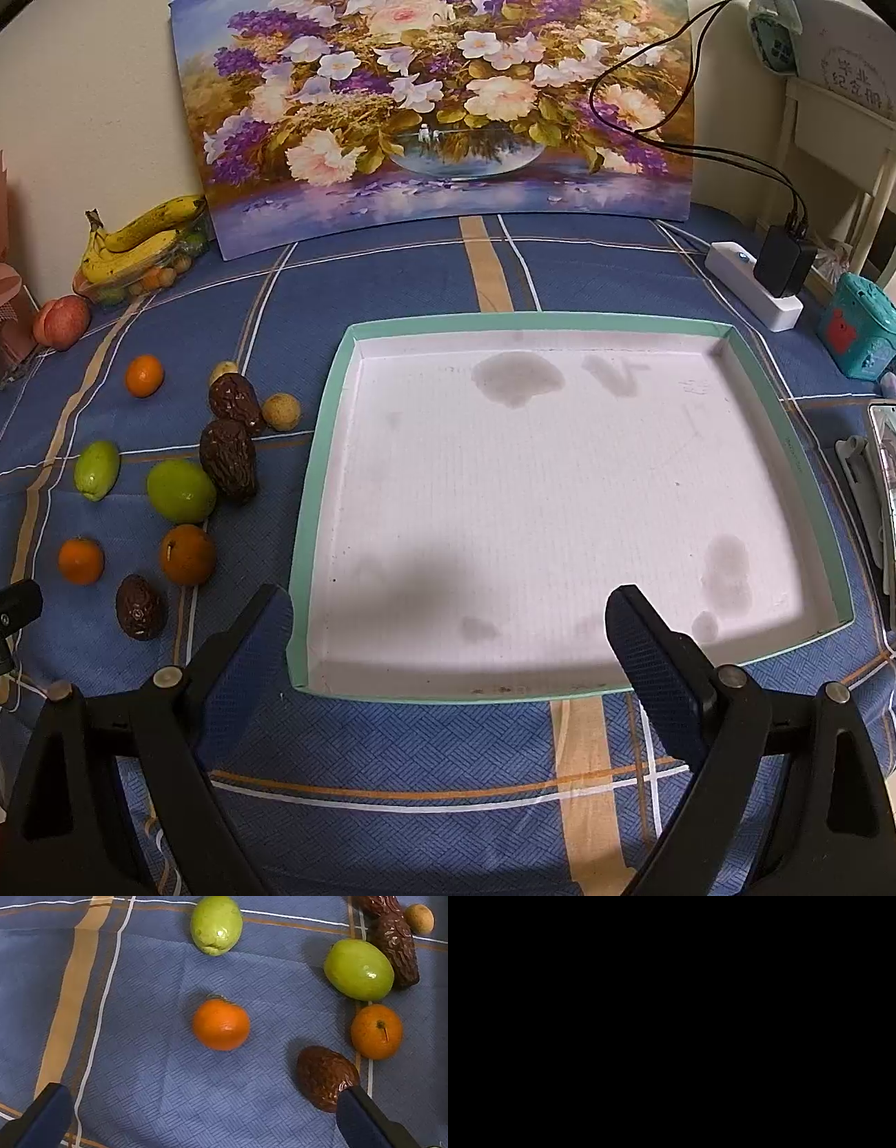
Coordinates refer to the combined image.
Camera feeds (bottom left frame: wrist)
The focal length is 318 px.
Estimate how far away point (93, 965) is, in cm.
25.5
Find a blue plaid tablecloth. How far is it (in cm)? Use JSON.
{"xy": [144, 1120], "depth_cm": 20.0}
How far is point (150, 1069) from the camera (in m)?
0.214
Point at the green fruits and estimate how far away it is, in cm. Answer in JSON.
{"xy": [359, 971], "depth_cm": 18.5}
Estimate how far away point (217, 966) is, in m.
0.236
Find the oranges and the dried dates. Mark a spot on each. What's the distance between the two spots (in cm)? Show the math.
Oranges: at (221, 1025), depth ≈ 18.9 cm
Dried dates: at (393, 939), depth ≈ 19.2 cm
Offset across the image ≈ 13.6 cm
Depth offset = 19.2 - 18.9 = 0.3 cm
Straight-line distance = sqrt(offset across the image^2 + depth offset^2) = sqrt(13.6^2 + 0.3^2) = 13.6 cm
